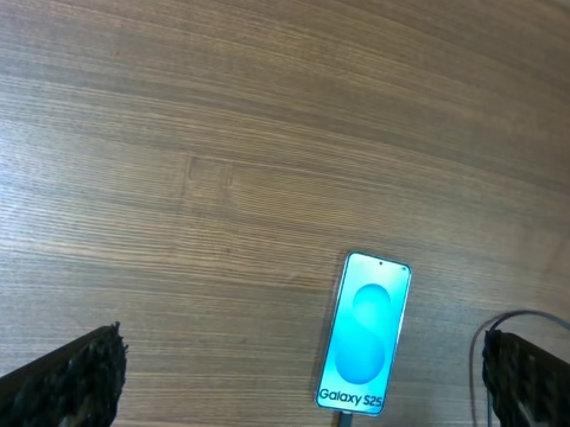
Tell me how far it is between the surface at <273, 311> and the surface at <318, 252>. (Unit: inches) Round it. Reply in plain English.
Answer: The distance of the surface at <273, 311> from the surface at <318, 252> is about 3in.
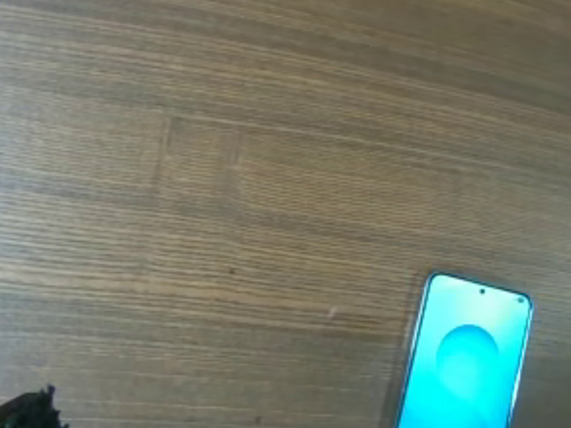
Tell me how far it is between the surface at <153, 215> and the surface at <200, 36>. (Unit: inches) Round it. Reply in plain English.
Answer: The distance of the surface at <153, 215> from the surface at <200, 36> is about 4in.
